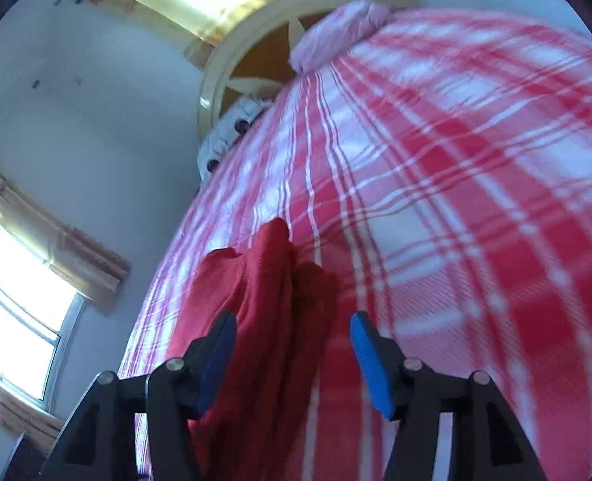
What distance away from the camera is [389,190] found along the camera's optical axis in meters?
0.199

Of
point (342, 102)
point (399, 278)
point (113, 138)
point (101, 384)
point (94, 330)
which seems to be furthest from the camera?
point (113, 138)

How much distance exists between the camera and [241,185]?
57.5 cm

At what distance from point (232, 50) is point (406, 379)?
162.2 centimetres

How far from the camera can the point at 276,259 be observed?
0.598 ft

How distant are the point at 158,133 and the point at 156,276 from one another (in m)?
1.344

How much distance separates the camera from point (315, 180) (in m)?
0.310

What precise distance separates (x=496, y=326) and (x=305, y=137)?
0.439m

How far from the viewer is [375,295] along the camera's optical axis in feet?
0.498

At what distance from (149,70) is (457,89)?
6.078ft

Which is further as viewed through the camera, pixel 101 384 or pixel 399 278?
pixel 399 278

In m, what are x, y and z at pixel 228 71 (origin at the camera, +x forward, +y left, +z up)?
(1.226, 0.402, 1.040)

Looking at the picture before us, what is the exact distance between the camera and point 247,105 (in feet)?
3.655

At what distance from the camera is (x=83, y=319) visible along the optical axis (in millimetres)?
1027

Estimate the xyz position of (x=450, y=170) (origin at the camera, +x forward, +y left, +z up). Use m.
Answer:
(0.161, -0.119, 0.056)

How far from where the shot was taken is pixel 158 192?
1.730 metres

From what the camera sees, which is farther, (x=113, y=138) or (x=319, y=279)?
(x=113, y=138)

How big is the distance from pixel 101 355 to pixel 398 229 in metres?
1.670

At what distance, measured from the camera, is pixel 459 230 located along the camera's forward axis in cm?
13.0

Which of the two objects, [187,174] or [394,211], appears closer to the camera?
[394,211]

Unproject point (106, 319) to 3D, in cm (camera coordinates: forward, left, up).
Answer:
(113.9, 116.6, -46.8)

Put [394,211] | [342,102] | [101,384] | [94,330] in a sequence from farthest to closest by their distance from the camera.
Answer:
[94,330] > [342,102] > [394,211] > [101,384]

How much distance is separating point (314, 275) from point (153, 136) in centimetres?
199.6
